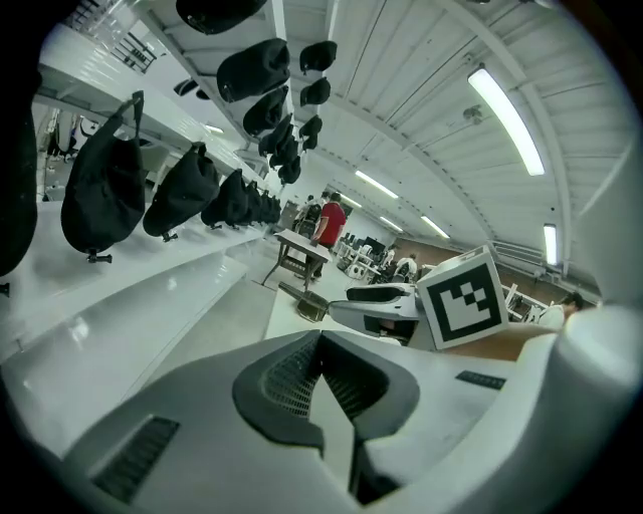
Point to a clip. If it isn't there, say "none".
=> (302, 303)
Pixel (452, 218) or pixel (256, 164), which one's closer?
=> Pixel (256, 164) is closer.
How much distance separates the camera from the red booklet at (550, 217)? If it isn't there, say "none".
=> none
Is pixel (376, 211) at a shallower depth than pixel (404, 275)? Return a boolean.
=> False
